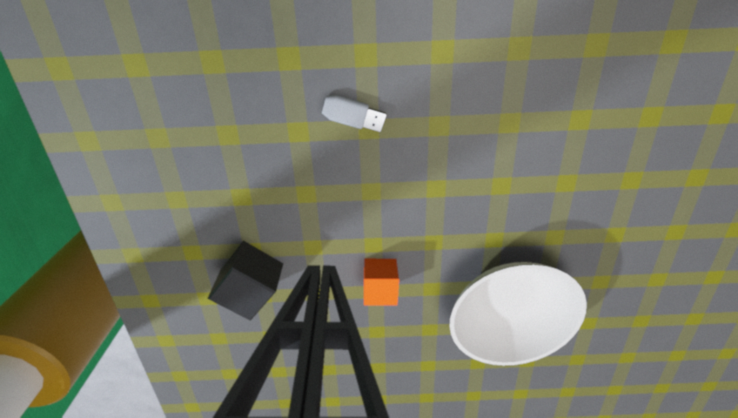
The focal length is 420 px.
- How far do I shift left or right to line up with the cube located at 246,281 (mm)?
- left by 66 mm
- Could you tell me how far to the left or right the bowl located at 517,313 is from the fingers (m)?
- right by 0.143 m
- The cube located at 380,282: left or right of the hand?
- right
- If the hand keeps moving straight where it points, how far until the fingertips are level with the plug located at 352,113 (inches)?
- 5.5 in
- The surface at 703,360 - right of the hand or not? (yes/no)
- yes
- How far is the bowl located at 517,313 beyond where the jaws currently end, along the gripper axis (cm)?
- 14.0 cm
